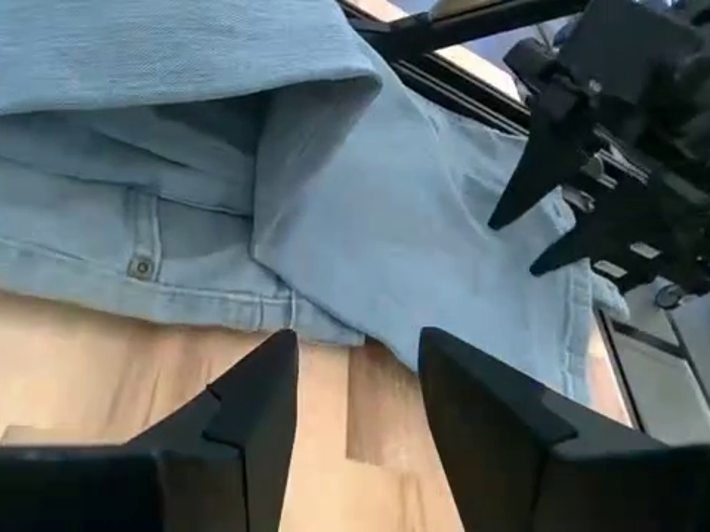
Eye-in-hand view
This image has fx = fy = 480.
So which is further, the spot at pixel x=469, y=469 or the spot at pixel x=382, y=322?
the spot at pixel x=382, y=322
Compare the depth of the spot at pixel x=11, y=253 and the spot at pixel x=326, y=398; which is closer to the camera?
the spot at pixel x=11, y=253
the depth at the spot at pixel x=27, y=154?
approx. 183 mm
